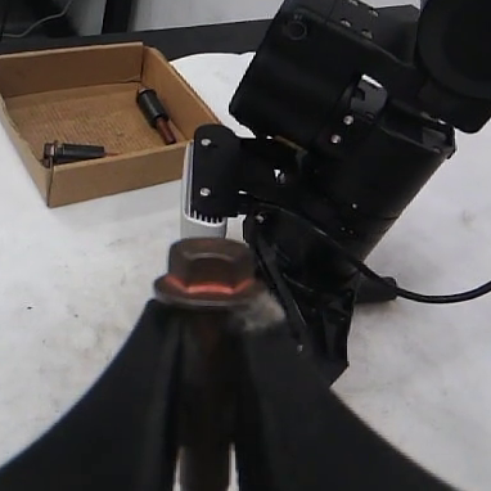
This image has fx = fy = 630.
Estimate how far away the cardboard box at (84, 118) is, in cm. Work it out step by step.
Physical size ≈ 16.6 cm
Endpoints: (9, 134), (196, 95)
Apparent size = √((196 − 9)² + (134 − 95)²) = 191 px
Depth = focal length × physical size ÷ apparent size = 630 × 16.6 ÷ 191 = 54.8 cm
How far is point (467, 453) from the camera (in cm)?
38.9
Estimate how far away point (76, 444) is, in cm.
7.1
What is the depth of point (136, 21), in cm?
165.2
